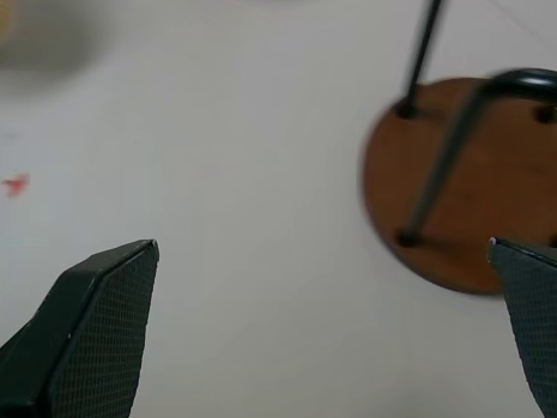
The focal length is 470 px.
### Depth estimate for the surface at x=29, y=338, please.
Depth: 2.5 inches.

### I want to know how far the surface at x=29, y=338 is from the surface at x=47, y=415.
About 0.5 inches, straight-line.

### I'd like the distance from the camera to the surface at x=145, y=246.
About 3.8 inches.

